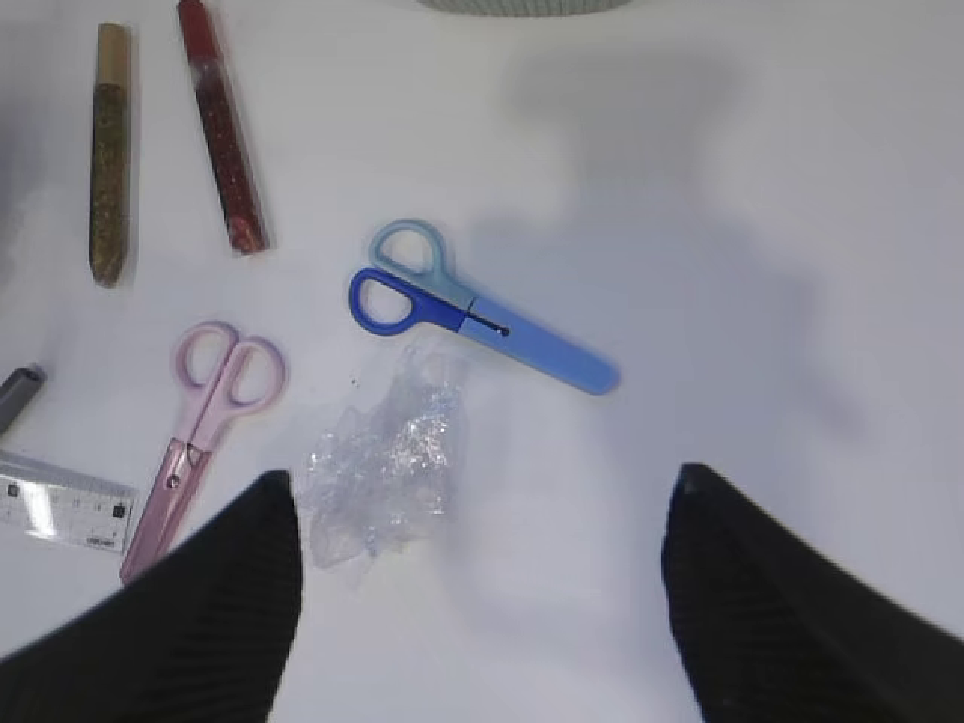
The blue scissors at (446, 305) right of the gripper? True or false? false
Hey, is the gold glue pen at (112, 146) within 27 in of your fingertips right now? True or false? true
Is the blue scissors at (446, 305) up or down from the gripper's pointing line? It's down in the gripper's frame.
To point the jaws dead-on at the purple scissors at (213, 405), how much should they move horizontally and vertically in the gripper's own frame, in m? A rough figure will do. You'd move 0.11 m left and 0.09 m down.
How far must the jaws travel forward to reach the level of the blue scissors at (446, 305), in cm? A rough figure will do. The blue scissors at (446, 305) is 20 cm ahead.
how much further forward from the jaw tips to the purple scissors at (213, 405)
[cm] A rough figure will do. Estimated 19 cm.
